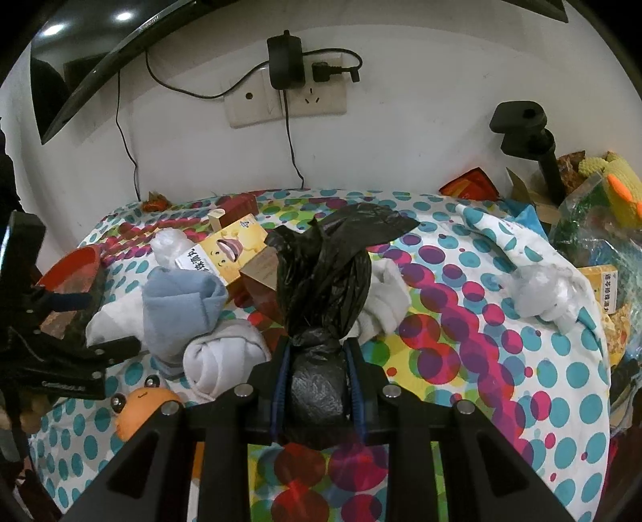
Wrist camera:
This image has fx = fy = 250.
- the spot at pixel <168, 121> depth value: 30 centimeters
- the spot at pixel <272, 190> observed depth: 37 centimeters
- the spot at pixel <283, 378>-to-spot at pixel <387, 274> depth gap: 9 centimeters
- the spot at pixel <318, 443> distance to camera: 8 centimeters
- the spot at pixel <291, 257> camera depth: 11 centimeters
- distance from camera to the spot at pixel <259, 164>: 34 centimeters
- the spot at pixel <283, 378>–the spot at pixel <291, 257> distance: 5 centimeters
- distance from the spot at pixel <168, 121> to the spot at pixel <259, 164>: 19 centimeters
